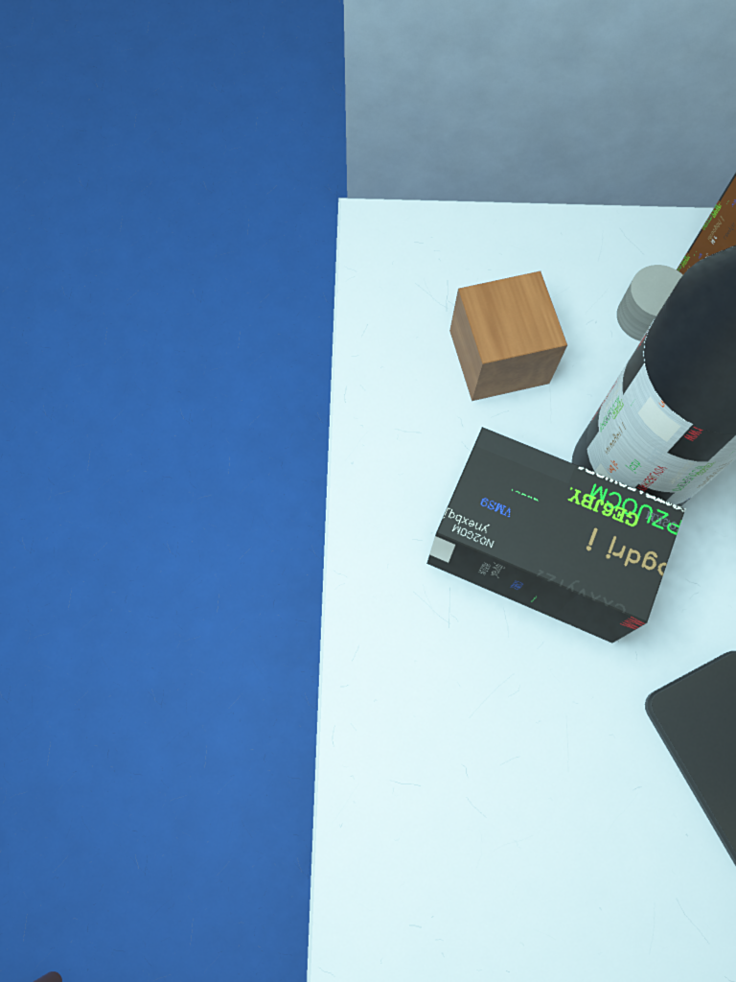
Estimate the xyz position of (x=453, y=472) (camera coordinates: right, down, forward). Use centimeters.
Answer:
(5.5, -1.2, 55.7)

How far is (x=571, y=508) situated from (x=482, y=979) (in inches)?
10.07

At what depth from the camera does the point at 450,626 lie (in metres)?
0.52

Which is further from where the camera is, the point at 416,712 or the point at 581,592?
the point at 416,712

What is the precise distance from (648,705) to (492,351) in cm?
22.7

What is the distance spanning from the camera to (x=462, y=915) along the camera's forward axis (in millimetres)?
473

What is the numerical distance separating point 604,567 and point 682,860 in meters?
0.17

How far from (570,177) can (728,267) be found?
0.84 meters

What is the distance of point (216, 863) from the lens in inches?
46.99

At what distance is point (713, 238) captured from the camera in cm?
55.4

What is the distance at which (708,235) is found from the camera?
0.56 m

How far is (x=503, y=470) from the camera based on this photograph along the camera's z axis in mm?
485

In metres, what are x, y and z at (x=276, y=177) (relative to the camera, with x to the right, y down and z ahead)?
(-0.165, -0.563, 1.565)

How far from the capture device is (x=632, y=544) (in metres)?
0.47

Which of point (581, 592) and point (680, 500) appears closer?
point (581, 592)

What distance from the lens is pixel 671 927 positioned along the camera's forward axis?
0.47m

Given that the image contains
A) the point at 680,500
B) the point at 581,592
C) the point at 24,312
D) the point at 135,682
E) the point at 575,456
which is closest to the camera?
the point at 581,592
